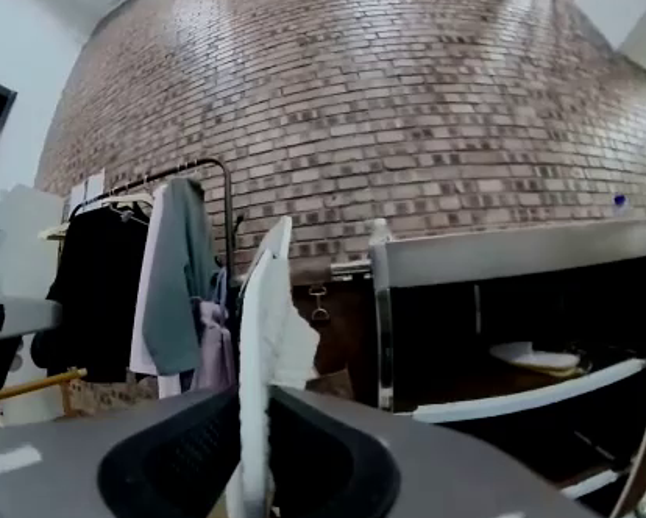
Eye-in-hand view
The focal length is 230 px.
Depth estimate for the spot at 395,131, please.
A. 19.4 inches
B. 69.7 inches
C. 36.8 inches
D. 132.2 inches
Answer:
C
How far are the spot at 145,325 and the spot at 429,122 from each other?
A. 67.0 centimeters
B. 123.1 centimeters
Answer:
B
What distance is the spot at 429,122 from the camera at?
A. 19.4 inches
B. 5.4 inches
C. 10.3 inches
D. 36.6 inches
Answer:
D
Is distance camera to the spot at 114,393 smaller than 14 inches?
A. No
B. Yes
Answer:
A
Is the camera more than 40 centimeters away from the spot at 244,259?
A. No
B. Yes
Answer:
B
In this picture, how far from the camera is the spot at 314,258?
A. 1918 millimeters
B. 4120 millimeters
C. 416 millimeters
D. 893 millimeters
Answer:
D
